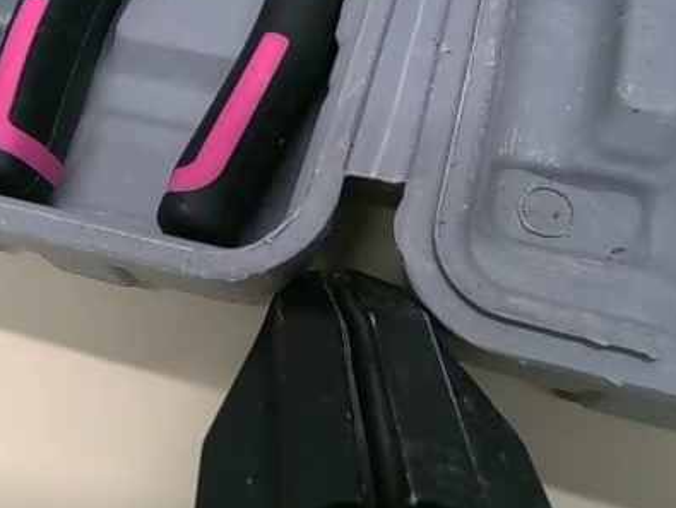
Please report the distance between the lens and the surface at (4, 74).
The distance from the camera to the surface at (4, 74) is 9.5 centimetres.
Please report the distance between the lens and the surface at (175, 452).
The distance from the camera to the surface at (175, 452) is 9.4 centimetres.
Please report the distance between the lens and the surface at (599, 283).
The distance from the camera to the surface at (599, 283) is 8.2 centimetres.
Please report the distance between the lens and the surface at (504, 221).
The distance from the camera to the surface at (504, 221) is 10.0 centimetres.
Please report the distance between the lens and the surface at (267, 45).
The distance from the camera to the surface at (267, 45) is 9.5 centimetres.
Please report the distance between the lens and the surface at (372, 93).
The distance from the camera to the surface at (372, 93) is 9.3 centimetres.
